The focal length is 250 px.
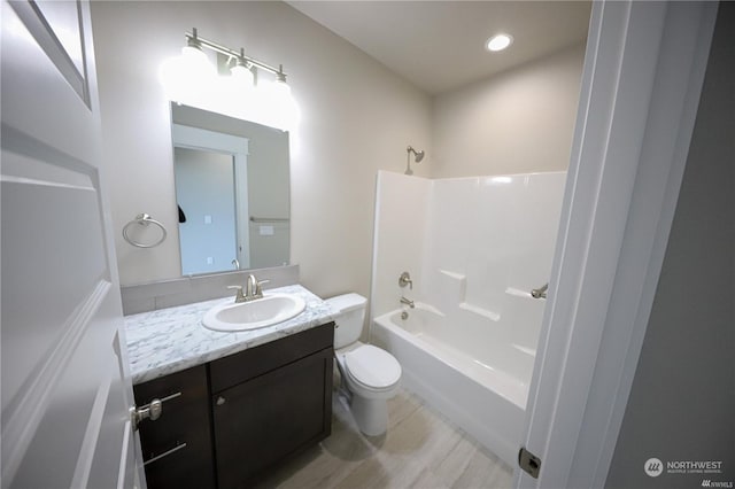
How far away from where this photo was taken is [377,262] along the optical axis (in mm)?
2150

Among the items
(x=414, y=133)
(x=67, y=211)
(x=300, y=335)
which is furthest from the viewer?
(x=414, y=133)

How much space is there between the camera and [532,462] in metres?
0.49

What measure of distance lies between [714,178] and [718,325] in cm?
23

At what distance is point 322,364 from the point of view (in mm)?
1292

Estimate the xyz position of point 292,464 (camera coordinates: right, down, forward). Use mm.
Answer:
(-415, 1212, 1361)

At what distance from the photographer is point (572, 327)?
420 millimetres

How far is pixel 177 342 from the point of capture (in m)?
0.96

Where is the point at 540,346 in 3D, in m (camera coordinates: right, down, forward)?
(0.34, 0.20, 0.48)

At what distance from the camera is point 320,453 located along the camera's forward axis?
1.42m

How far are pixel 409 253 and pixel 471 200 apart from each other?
725 mm

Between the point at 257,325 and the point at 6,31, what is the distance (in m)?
1.04

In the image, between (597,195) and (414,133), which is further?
(414,133)

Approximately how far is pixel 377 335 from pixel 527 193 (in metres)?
1.65

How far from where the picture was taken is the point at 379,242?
213 centimetres

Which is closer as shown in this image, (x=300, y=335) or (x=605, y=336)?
(x=605, y=336)

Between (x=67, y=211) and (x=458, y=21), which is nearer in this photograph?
(x=67, y=211)

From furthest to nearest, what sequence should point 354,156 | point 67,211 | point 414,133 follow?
point 414,133, point 354,156, point 67,211

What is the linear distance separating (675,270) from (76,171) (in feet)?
3.21

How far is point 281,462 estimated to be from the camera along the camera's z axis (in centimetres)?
123

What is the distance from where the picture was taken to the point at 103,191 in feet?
1.85

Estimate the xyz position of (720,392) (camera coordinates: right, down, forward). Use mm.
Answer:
(574, 240, 402)

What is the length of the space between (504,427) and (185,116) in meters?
2.39
